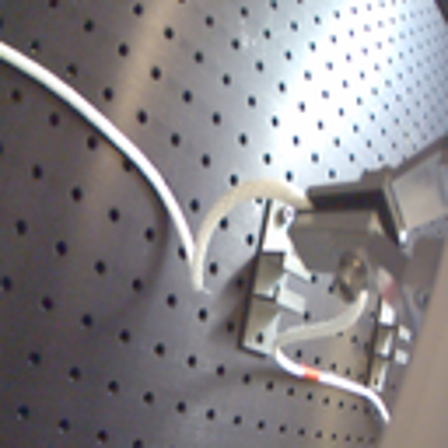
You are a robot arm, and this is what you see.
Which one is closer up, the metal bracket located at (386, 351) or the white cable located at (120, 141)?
The white cable is closer to the camera.
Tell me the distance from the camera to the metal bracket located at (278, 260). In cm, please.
The camera is 25.7 centimetres from the metal bracket located at (278, 260).
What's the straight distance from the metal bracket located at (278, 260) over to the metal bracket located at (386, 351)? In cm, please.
Approximately 19.9 centimetres.
